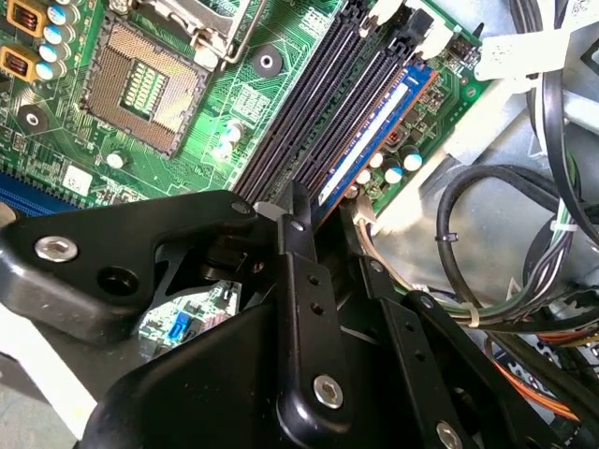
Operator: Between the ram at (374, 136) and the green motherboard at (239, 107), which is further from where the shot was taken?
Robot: Farther: the green motherboard
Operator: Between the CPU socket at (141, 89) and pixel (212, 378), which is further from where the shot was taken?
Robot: Farther: the CPU socket at (141, 89)
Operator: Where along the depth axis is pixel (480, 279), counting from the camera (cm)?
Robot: It's about 21.5 cm away.
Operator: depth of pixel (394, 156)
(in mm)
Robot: Somewhere near 163 mm.
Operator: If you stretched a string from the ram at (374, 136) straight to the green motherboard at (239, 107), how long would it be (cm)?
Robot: About 6.1 cm.
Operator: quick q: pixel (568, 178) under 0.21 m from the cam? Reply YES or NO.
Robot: YES
